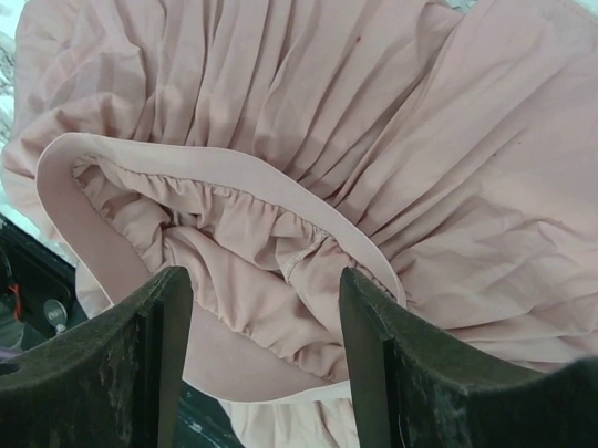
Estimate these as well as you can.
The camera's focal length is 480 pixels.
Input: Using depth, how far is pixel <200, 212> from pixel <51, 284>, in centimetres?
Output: approx. 24.0 centimetres
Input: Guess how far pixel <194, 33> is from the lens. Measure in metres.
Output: approx. 0.309 metres
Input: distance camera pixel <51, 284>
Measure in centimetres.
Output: approx. 45.8 centimetres
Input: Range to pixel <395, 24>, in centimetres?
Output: approx. 26.5 centimetres
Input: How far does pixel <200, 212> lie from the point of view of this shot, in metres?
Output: approx. 0.311 metres
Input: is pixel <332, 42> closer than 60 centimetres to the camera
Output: yes
